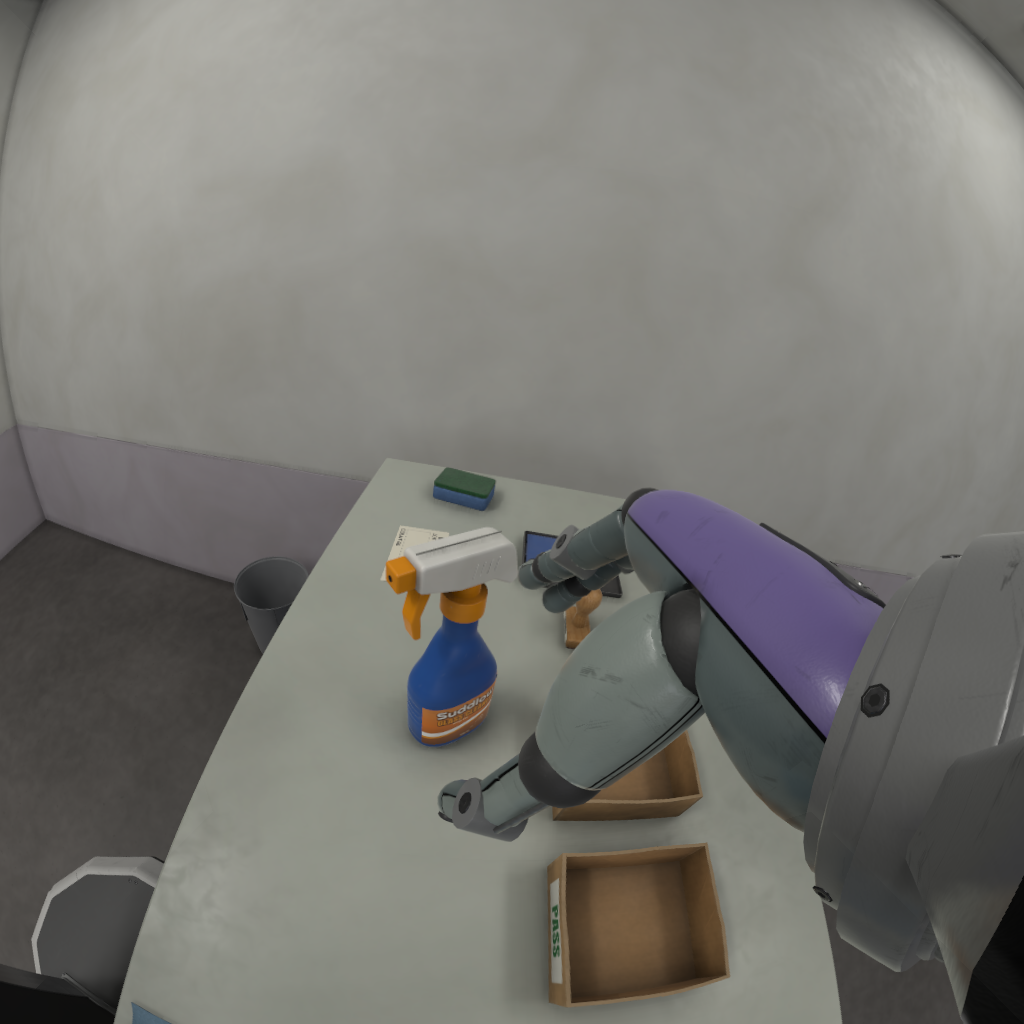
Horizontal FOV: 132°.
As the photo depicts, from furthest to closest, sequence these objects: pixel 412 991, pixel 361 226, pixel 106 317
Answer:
pixel 106 317 → pixel 361 226 → pixel 412 991

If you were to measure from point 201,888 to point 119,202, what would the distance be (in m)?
1.675

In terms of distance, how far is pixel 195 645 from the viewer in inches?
46.91

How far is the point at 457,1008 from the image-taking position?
6.66 inches

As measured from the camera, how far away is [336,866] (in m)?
0.253

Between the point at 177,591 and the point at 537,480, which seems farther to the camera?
the point at 177,591

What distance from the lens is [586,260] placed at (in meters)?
0.885

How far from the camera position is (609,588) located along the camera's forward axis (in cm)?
61.3

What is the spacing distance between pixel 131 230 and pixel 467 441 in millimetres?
1289

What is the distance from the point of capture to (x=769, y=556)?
0.230ft

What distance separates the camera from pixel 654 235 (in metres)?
0.839

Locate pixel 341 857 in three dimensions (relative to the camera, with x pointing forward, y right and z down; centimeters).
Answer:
(26.1, -13.7, 27.7)

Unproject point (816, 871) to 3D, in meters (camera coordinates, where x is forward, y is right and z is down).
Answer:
(0.034, 0.039, 0.046)

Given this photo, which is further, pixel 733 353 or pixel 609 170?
pixel 733 353

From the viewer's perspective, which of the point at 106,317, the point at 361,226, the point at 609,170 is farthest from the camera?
the point at 106,317

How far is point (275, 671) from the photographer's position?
0.400 meters

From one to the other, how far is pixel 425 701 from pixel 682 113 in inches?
47.35

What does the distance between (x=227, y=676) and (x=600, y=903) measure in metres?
1.330

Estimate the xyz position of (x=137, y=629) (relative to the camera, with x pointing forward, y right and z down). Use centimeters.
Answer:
(115.4, -134.8, 42.3)

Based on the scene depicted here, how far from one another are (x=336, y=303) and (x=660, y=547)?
3.644 feet

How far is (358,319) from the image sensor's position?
0.978 meters

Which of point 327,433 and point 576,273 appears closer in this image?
point 576,273

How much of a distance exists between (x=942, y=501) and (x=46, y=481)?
3896 mm
